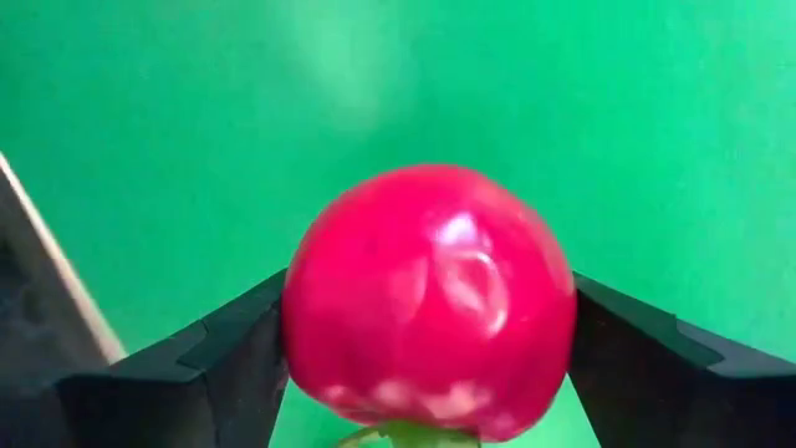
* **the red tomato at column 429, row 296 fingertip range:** 1.1 inches.
